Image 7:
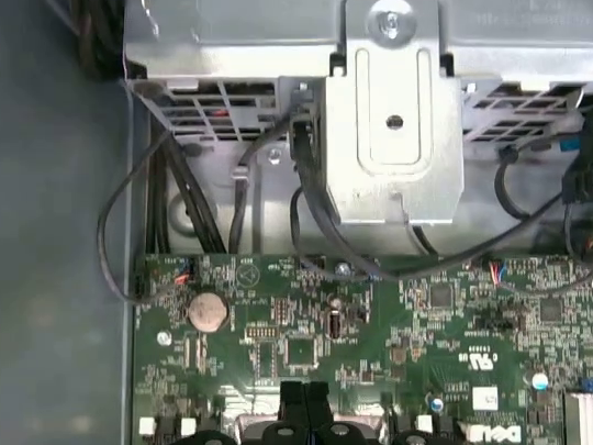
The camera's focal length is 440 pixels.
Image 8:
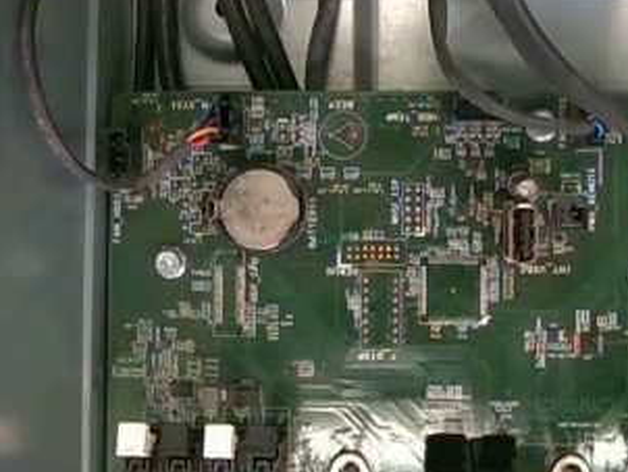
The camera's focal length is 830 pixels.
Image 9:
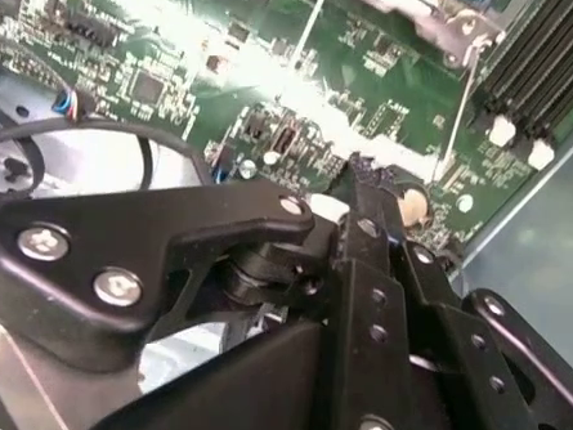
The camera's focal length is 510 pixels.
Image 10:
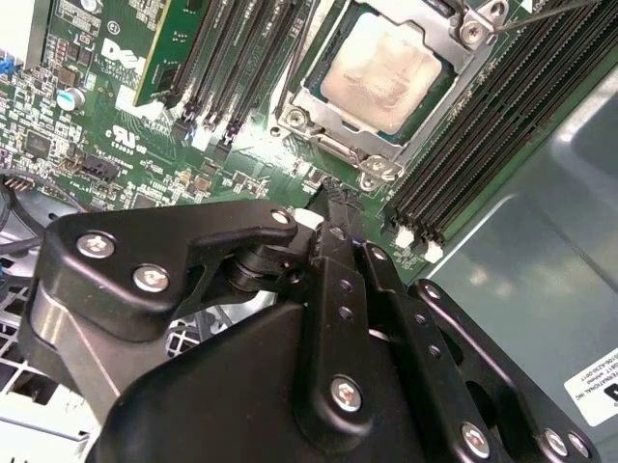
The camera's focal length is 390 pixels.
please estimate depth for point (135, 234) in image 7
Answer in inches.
9.1

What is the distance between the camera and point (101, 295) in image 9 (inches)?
2.7

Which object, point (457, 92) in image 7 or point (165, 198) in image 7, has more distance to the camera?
point (165, 198) in image 7

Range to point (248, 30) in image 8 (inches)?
8.7

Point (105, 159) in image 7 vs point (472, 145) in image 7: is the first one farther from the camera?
nope

